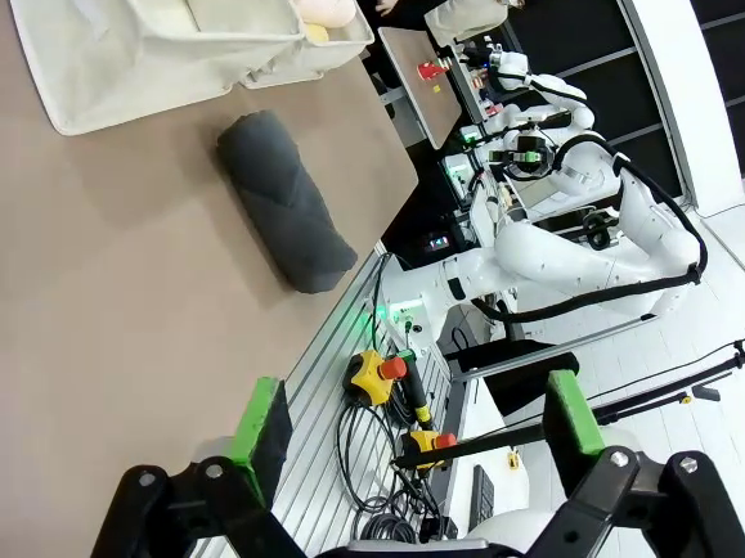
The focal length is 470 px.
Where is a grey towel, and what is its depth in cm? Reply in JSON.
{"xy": [286, 198], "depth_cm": 47.8}
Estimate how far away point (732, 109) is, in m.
3.21
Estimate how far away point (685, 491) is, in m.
0.08
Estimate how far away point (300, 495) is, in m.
0.60
